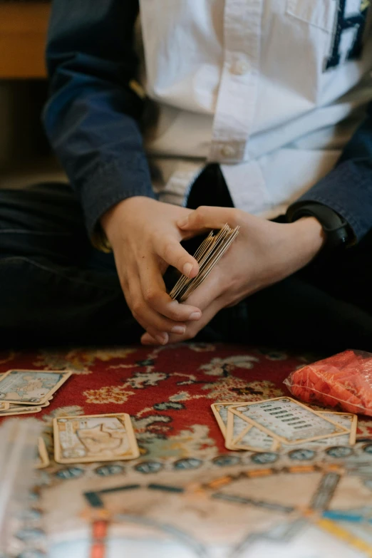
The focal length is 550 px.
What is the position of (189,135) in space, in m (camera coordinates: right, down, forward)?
(0.01, -0.24, 0.94)

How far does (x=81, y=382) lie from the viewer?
0.74 meters

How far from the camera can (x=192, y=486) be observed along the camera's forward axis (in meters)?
0.47

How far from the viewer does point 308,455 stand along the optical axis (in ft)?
1.77

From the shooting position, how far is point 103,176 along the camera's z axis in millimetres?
875

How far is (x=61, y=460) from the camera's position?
52 cm

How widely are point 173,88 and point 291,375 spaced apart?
507 millimetres

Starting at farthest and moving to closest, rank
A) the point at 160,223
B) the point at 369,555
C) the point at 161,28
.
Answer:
the point at 161,28, the point at 160,223, the point at 369,555

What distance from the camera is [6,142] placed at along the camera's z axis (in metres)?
2.32

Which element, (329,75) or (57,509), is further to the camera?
(329,75)

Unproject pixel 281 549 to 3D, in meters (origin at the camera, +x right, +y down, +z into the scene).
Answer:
(0.07, 0.19, 0.39)

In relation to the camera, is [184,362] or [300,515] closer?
[300,515]

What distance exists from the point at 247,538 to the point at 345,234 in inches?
20.7

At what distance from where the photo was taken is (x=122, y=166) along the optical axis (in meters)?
0.87

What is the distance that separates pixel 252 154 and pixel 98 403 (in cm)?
49

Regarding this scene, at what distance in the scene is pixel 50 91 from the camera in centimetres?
108

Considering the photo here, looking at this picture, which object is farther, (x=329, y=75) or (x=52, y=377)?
(x=329, y=75)

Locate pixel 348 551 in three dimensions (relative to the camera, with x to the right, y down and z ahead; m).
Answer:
(0.11, 0.19, 0.39)

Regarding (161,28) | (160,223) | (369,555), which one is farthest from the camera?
(161,28)

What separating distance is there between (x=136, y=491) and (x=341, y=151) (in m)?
0.72

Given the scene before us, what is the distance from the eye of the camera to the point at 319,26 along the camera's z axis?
0.87 meters

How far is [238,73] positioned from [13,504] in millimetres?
709
